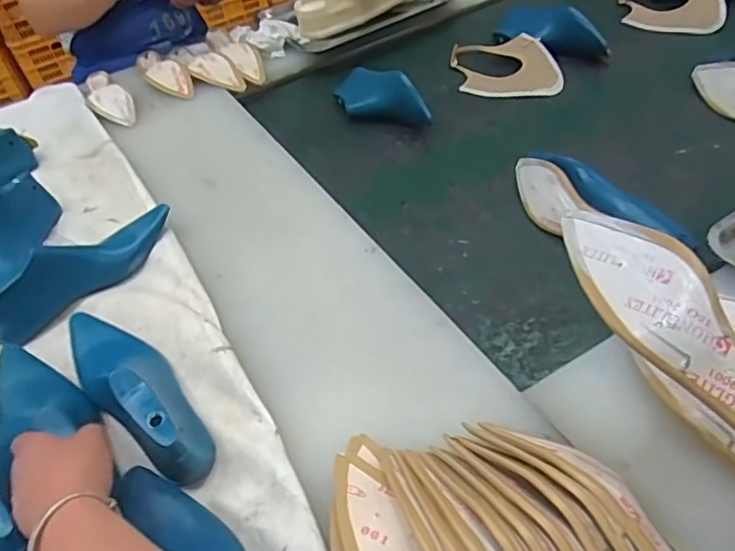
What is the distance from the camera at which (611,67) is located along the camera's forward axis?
3.583 ft

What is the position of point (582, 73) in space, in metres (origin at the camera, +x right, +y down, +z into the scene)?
(0.412, -0.389, 1.094)

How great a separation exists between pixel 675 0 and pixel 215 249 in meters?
1.112

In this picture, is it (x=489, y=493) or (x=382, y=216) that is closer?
(x=489, y=493)

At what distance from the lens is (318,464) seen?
0.511 m

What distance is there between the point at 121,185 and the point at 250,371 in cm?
45.6

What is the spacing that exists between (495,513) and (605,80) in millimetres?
914

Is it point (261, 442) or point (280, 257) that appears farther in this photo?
point (280, 257)

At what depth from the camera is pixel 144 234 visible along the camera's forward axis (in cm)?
75.5

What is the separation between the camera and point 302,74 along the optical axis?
120.9 cm

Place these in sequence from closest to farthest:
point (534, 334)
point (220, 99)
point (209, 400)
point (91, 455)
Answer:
point (91, 455) < point (209, 400) < point (534, 334) < point (220, 99)

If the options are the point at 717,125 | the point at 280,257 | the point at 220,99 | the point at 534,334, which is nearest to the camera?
the point at 534,334

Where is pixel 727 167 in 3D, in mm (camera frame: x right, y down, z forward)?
(546, -164, 864)

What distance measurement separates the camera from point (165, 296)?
696 mm

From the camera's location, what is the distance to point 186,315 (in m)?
0.663

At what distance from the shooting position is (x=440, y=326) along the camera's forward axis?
63.0cm

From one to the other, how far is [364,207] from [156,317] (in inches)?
13.39

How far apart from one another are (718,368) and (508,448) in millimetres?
173

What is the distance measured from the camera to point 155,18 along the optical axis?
1.414m

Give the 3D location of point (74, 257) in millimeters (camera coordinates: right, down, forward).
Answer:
(-365, -23, 709)

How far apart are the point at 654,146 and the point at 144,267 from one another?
79.6cm

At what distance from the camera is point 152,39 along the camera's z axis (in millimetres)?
1429

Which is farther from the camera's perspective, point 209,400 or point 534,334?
point 534,334
